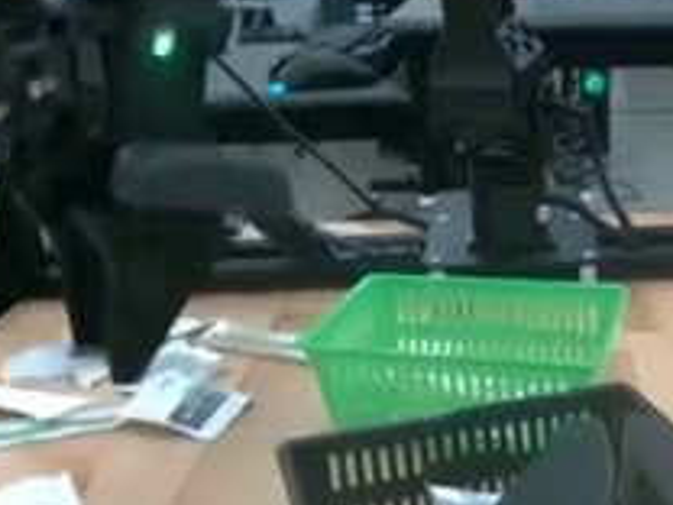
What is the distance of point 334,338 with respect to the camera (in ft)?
1.839

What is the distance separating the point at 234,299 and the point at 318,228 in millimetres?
93

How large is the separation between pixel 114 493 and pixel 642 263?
418 millimetres

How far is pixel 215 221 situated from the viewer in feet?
1.412

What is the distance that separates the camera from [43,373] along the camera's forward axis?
0.663 m

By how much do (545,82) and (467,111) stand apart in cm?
6.2

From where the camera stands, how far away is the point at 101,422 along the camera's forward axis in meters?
0.590

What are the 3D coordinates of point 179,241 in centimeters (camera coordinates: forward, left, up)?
(42.7, 5.9, 0.4)

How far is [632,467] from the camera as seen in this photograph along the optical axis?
8.7 centimetres

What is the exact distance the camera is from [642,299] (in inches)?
27.65

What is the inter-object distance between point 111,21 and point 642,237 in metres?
0.501

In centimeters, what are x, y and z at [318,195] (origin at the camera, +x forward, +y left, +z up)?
(97.0, 1.2, 5.1)

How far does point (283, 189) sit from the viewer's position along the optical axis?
39.6 centimetres

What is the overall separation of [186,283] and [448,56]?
1.053 ft

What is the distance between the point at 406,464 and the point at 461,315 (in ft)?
0.608

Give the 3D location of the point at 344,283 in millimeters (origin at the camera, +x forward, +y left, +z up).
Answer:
(775, -9, -23)

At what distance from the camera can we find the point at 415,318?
2.012 ft

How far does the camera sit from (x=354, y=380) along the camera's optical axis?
525 millimetres
